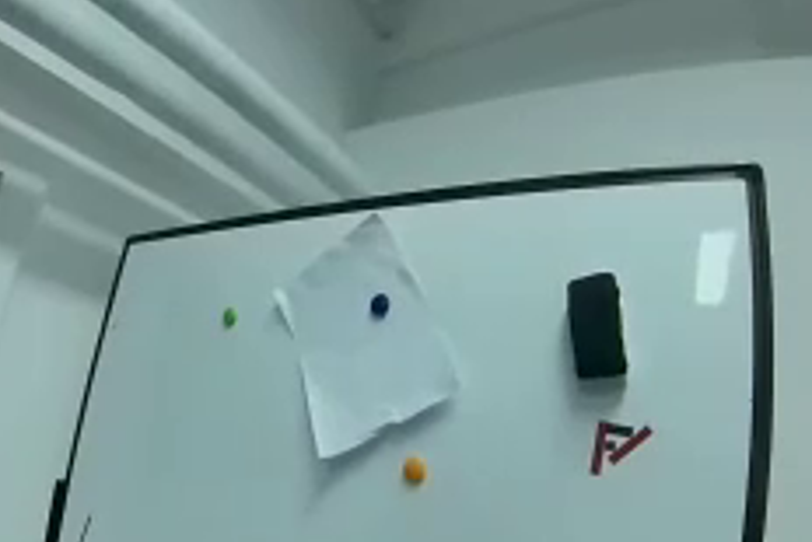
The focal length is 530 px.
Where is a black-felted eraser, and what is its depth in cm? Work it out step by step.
Pixel: (596, 302)
Opposite edges: (590, 278), (601, 379)
Apparent size = √((601 - 590)² + (379 - 278)²) = 102 px
Real size ≈ 10.8 cm
Distance = focal length · real size / apparent size = 530 · 10.8 / 102 = 56.1 cm
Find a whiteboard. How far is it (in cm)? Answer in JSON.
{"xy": [197, 494], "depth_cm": 81.4}
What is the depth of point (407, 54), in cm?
214.5
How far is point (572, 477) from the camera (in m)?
0.53
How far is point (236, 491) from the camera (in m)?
0.78
